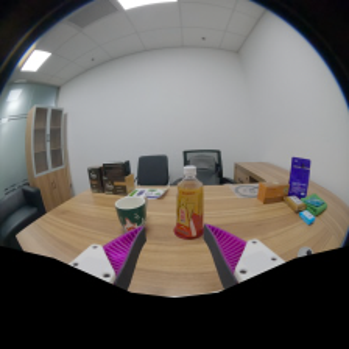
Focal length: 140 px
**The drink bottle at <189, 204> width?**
6.5 cm.

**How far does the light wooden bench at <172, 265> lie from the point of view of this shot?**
24.5 cm.

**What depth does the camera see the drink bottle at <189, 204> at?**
31.9 cm.

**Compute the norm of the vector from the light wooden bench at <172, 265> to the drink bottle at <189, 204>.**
15.0 cm.

